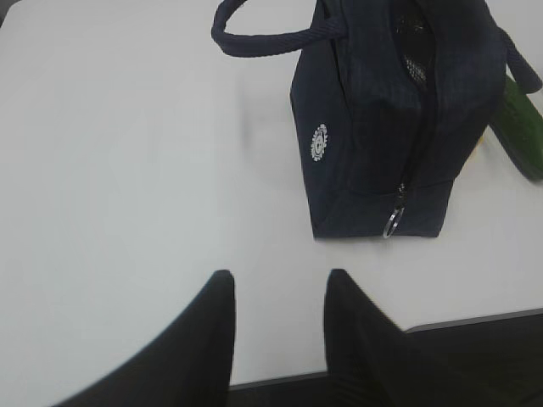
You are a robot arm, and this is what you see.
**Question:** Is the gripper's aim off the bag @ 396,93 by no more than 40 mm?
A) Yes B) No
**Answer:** B)

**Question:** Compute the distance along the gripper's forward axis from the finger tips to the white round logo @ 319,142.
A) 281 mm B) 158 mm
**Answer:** A)

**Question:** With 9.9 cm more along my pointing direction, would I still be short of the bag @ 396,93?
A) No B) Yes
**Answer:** B)

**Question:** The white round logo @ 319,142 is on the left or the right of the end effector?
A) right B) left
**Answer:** A)

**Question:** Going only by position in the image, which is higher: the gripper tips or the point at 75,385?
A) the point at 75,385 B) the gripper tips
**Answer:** B)

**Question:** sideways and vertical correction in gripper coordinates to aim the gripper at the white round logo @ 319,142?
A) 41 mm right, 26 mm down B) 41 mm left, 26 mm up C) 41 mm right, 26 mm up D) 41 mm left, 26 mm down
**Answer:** A)

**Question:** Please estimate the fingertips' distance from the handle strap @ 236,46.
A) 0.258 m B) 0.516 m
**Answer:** A)

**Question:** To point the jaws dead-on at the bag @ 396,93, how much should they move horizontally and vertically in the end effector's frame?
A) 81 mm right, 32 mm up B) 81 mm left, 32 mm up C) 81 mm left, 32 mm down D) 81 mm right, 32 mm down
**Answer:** A)

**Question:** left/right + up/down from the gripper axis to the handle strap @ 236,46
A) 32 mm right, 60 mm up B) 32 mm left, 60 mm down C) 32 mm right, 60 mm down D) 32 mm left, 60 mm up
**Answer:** D)

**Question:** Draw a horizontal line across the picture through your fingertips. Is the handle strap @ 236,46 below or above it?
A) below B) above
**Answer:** B)

